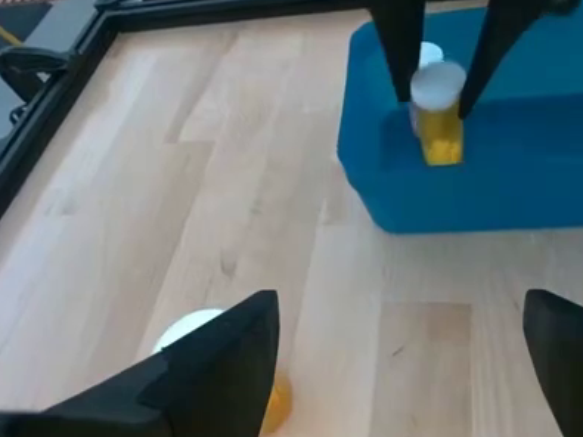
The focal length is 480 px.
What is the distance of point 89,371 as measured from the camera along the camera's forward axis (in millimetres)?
293

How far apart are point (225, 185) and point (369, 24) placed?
14.5 cm

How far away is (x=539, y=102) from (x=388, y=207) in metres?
0.14

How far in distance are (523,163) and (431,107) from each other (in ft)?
0.17

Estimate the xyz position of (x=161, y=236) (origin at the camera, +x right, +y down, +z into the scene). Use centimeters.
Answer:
(-8.6, 1.3, 33.7)

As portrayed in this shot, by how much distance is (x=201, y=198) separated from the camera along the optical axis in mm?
347

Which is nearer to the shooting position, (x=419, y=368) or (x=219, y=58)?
(x=419, y=368)

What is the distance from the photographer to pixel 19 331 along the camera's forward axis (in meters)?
0.33

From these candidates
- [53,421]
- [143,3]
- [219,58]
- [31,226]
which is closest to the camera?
[53,421]

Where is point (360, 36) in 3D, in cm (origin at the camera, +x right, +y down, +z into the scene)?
(4.3, -11.2, 29.3)

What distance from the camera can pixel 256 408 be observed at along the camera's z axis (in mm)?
92

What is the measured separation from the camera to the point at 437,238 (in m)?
0.27

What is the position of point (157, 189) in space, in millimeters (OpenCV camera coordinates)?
(-96, -21, 366)

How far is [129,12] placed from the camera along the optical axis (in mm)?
494

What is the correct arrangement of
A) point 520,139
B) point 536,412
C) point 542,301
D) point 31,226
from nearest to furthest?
point 542,301 → point 536,412 → point 520,139 → point 31,226

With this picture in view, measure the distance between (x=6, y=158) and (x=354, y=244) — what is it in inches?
11.59

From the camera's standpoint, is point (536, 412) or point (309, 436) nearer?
point (536, 412)

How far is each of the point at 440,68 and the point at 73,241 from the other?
0.905 ft

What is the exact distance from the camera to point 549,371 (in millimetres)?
88

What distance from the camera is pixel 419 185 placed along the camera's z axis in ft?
0.77

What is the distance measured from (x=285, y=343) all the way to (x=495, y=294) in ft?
0.38

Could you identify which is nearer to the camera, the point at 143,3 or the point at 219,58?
the point at 219,58

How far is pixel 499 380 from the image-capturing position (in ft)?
0.71
